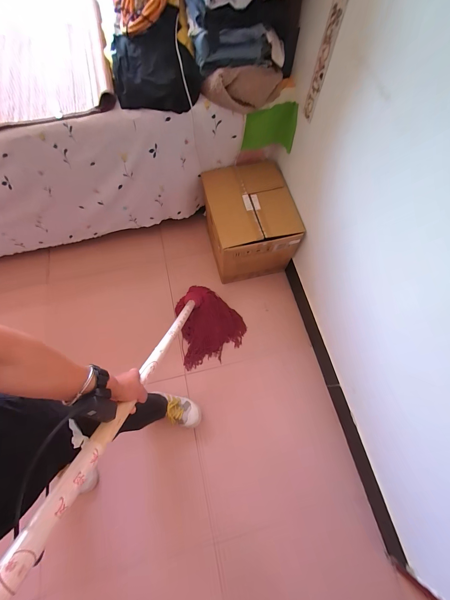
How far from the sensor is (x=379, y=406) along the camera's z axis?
3.107ft

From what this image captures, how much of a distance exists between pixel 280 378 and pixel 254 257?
0.59m

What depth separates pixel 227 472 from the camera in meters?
1.12

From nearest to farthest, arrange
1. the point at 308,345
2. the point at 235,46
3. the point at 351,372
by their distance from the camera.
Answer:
the point at 235,46 → the point at 351,372 → the point at 308,345

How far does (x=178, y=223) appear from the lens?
50.26 inches

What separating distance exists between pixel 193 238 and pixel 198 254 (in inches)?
3.28

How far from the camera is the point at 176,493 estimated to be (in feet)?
3.52

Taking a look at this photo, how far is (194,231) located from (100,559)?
1.40 metres

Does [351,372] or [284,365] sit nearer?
[351,372]

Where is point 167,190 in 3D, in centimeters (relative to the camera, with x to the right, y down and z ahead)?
(-25.6, -48.6, 108.2)

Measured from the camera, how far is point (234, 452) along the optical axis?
1.16 meters

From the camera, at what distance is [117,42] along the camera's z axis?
800 mm

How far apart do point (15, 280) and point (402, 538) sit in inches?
74.41

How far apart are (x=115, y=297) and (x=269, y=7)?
3.975 feet

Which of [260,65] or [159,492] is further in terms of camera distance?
[159,492]

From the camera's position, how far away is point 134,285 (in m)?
1.27

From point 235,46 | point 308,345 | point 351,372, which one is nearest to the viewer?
point 235,46

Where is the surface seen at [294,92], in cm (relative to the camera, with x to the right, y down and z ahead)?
(24.7, -73.8, 86.7)

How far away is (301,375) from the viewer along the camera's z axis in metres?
1.15

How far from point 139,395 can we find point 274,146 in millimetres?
1004

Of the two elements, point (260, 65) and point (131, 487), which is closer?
point (260, 65)

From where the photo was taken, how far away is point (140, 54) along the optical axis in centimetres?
77.4

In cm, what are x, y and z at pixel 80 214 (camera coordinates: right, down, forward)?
(-65.6, -38.9, 110.9)
